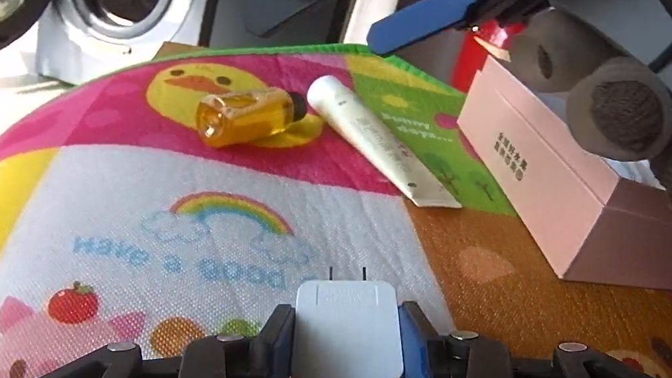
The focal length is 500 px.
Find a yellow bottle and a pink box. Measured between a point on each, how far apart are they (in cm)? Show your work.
Yellow bottle: at (236, 117), depth ≈ 26.0 cm
Pink box: at (605, 228), depth ≈ 24.0 cm
Offset across the image ≈ 20.6 cm
Depth offset = 26.0 - 24.0 = 2.0 cm
Distance = sqrt(offset across the image^2 + depth offset^2) = sqrt(20.6^2 + 2.0^2) = 20.7 cm
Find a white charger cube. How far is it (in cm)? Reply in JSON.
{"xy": [346, 369], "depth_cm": 12.6}
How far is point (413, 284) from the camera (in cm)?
22.3
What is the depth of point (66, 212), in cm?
19.1
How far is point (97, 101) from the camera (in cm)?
29.0
